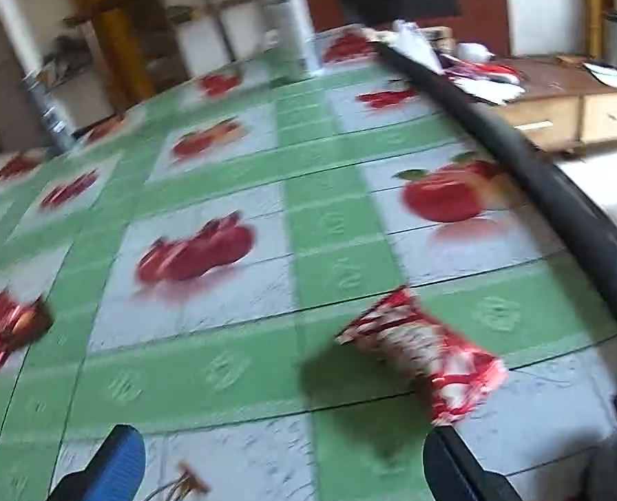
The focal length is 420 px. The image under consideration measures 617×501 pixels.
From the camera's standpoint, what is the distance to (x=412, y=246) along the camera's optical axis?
238mm

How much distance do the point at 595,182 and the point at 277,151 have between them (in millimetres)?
1610

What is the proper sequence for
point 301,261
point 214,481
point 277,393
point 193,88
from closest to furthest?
1. point 214,481
2. point 277,393
3. point 301,261
4. point 193,88

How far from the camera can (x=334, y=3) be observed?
57.28 inches

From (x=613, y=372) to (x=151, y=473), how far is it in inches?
8.38

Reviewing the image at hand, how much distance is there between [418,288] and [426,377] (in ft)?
0.22

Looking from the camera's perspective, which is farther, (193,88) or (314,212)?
(193,88)

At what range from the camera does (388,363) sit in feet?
0.59

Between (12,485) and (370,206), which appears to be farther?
(370,206)

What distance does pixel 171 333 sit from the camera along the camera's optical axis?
226mm

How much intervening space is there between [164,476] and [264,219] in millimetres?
182

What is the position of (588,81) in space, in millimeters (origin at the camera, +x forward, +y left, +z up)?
(1437, -1199, 777)

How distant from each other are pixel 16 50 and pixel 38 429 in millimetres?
1543

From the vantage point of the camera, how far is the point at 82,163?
51.6cm

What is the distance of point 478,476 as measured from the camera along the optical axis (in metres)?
0.08

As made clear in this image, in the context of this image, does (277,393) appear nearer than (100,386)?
Yes

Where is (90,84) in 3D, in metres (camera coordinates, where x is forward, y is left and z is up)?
(1.368, 0.798, 0.660)

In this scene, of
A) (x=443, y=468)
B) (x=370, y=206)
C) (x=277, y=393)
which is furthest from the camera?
(x=370, y=206)

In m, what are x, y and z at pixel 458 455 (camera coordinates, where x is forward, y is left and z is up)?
(0.087, -0.036, -0.047)

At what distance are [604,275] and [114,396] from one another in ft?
0.87

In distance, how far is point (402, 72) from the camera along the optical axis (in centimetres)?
47.1

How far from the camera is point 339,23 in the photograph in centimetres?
150.7

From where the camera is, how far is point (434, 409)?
0.15 m
